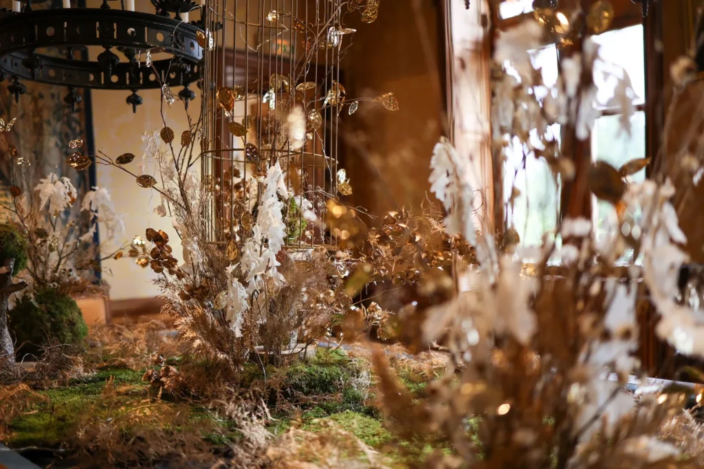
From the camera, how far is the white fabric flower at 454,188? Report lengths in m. Roughly 2.00 m from the viewpoint.
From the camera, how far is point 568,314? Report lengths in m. Roughly 1.87 m from the viewpoint.
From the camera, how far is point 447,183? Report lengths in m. Roughly 2.05 m from the viewpoint.
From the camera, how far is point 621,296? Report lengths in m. Roughly 1.87 m from the viewpoint.
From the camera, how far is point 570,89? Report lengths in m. Roughly 1.87 m from the viewpoint.
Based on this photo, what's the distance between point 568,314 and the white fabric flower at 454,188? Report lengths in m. Around 0.34 m.
